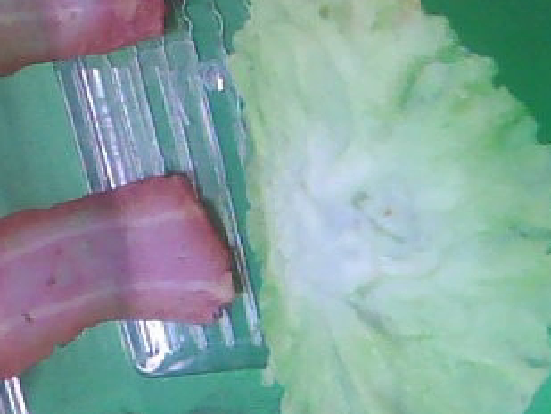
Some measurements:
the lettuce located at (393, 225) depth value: 20.2cm
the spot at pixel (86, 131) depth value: 30.8cm
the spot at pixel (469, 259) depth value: 19.4cm
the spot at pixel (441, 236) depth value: 19.6cm
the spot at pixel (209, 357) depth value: 30.1cm
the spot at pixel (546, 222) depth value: 18.3cm
